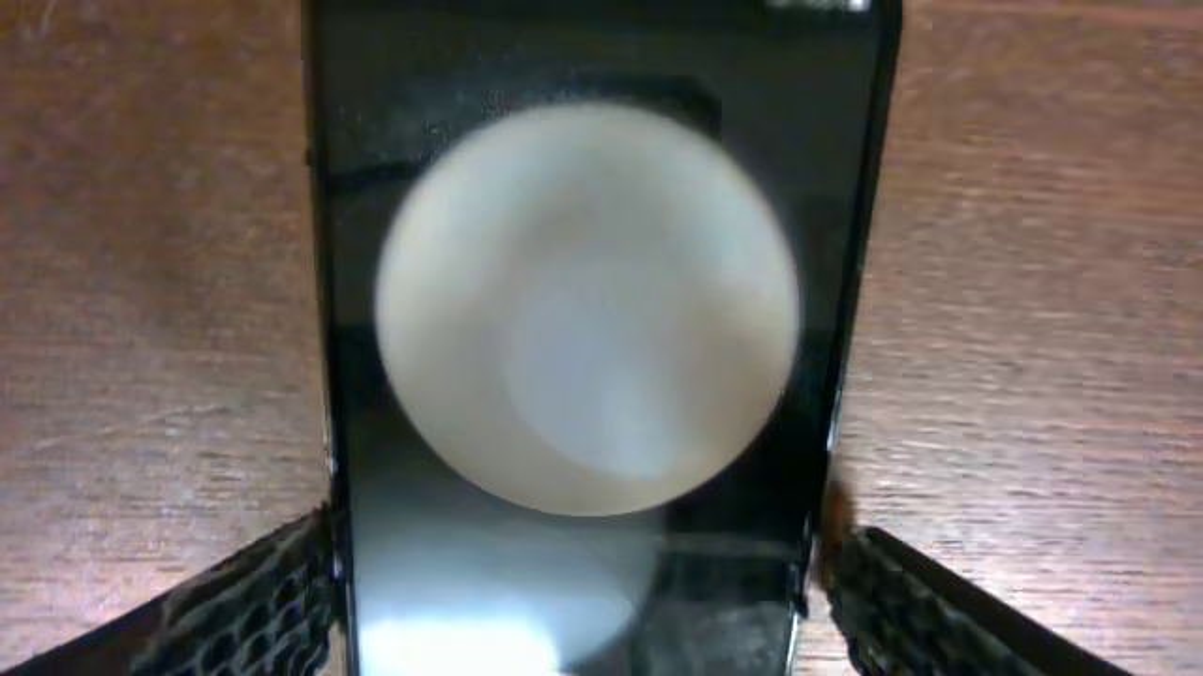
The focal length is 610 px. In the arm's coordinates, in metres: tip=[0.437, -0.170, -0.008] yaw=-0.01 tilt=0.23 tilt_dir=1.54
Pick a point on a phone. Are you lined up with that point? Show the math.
Phone: pixel (495, 588)
Going straight down, the gripper lands at: (596, 548)
Offset right in the image ≈ -0.016 m
Offset up in the image ≈ -0.007 m
Image right, in the arm's axes = (cos(yaw), sin(yaw)) = (cos(-0.01), sin(-0.01)) = (1.000, -0.010)
Image up, in the arm's axes = (-sin(yaw), cos(yaw)) = (0.010, 1.000)
Move = offset right * image right + offset up * image up = -0.016 * (1.000, -0.010) + (-0.007) * (0.010, 1.000) = (-0.016, -0.007) m
New position = tip + move = (0.437, -0.170) + (-0.016, -0.007) = (0.421, -0.177) m
Length of the move = sqrt((-0.016)^2 + (-0.007)^2) = 0.017 m
Lined up (within 0.02 m)? 0.017 < 0.02, so yes
